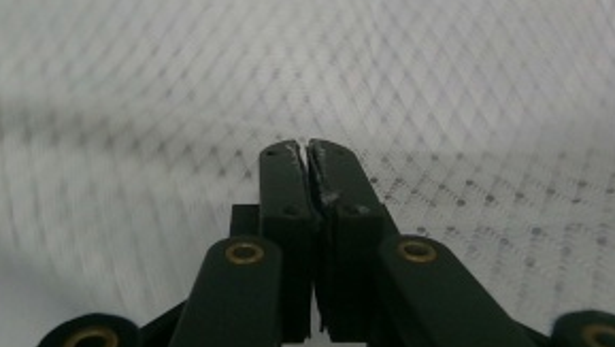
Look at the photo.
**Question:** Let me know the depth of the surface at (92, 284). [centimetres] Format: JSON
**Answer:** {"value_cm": 14.5}

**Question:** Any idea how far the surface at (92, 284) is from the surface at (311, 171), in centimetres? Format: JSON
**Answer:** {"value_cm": 8.9}

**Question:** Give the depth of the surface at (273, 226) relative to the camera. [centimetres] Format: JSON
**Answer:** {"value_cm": 8.0}

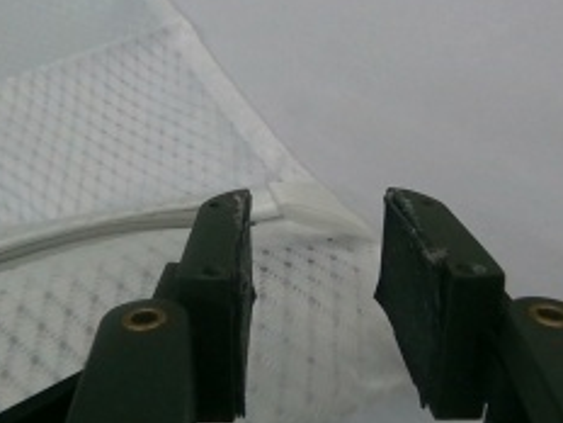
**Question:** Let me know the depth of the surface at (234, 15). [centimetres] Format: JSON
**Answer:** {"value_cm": 25.6}

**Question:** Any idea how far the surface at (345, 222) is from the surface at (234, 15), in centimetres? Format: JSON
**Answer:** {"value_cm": 13.3}

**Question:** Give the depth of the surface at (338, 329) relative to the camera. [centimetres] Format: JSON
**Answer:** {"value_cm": 16.0}

